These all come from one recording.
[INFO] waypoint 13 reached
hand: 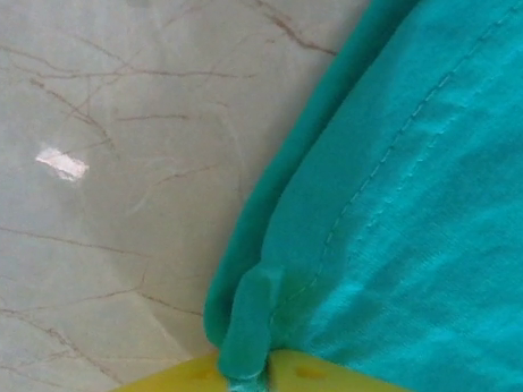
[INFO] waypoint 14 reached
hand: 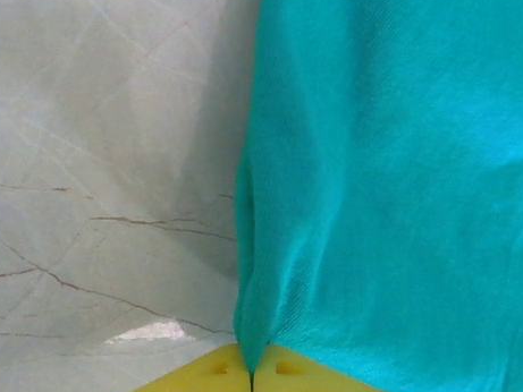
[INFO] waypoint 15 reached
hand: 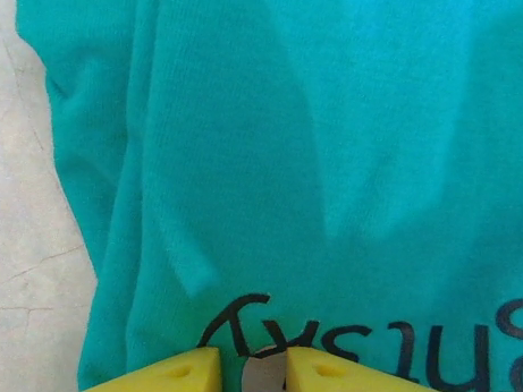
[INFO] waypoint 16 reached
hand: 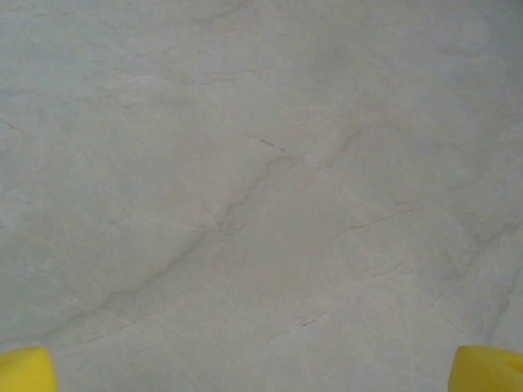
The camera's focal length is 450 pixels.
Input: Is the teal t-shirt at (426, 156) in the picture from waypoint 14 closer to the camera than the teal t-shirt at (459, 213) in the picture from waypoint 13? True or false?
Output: False
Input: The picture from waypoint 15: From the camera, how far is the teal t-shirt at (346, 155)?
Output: 8.5 centimetres
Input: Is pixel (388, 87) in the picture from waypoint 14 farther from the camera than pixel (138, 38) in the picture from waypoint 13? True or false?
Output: True
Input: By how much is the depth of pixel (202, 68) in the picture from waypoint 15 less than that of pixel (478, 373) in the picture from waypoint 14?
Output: 5.8 centimetres
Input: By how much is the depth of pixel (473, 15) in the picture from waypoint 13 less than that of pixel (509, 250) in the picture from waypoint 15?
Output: 2.6 centimetres
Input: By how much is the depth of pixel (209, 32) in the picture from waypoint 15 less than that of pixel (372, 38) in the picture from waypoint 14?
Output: 2.9 centimetres
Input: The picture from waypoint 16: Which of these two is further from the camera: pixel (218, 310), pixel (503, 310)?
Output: Pixel (503, 310)
